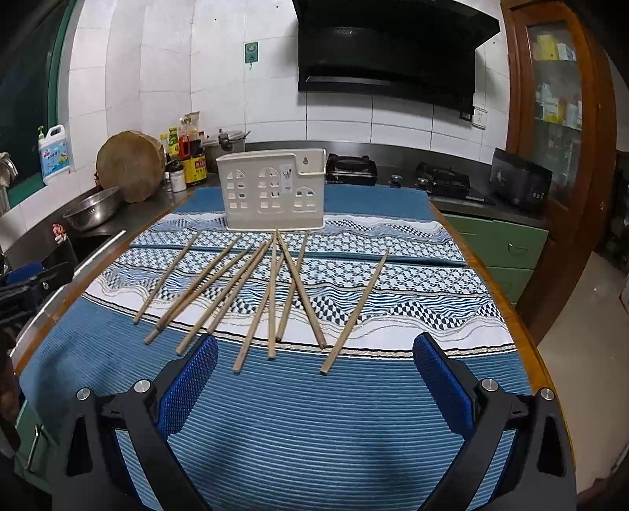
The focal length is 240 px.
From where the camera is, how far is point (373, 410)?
17.9 cm

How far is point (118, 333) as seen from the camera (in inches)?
9.20

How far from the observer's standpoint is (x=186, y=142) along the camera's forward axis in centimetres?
78.0

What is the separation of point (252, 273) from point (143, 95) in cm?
102.1

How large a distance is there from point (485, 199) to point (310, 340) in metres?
0.986

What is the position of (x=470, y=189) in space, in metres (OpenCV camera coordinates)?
(0.698, -0.346, 0.873)

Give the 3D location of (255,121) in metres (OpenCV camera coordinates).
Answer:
(-0.303, -0.764, 1.076)

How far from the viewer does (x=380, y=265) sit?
0.339 meters

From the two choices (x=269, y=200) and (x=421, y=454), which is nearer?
(x=421, y=454)

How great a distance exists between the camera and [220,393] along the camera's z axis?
0.190 meters

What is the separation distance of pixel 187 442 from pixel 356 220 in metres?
0.461

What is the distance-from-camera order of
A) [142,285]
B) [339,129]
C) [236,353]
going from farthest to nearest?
[339,129]
[142,285]
[236,353]

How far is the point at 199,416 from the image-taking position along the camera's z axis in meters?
0.168

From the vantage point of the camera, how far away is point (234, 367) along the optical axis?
21.1cm

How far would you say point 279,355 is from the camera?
230 millimetres

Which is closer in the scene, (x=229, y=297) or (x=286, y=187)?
(x=229, y=297)

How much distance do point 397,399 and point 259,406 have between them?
0.122 meters

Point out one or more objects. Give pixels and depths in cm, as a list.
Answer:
- chopsticks (271, 291): 29.7 cm
- white holder (273, 194): 41.1 cm
